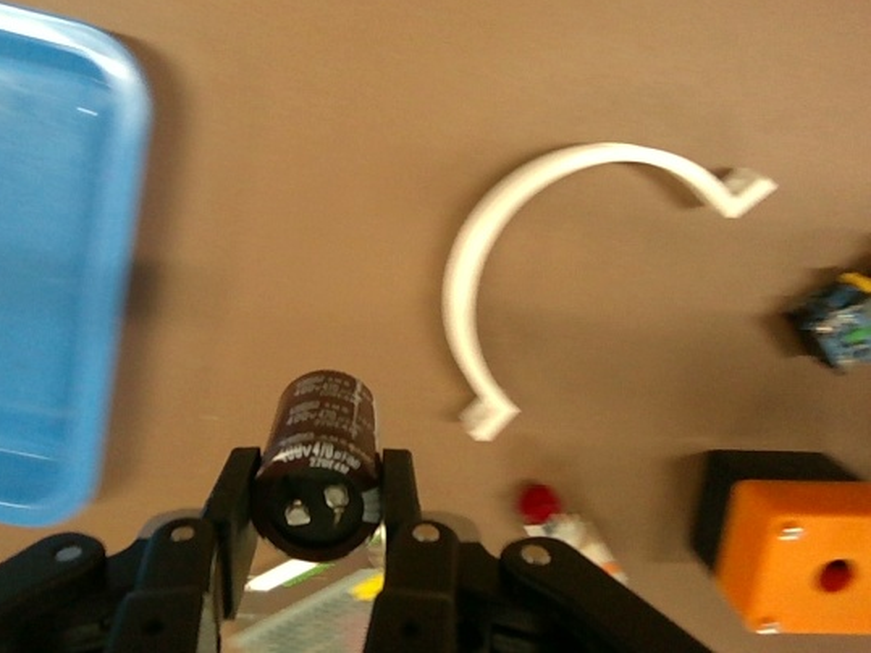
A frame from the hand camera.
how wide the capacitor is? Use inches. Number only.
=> 1.1
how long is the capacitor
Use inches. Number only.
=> 2.0
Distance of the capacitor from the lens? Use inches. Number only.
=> 5.5
